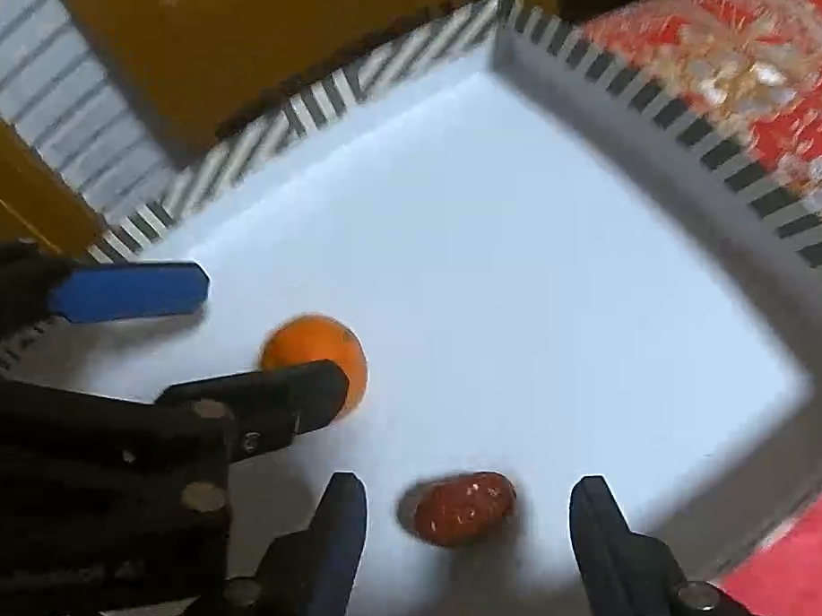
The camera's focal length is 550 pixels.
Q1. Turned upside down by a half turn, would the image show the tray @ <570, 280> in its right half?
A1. no

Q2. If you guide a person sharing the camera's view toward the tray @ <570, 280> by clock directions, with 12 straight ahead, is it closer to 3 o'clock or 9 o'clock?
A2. 3 o'clock

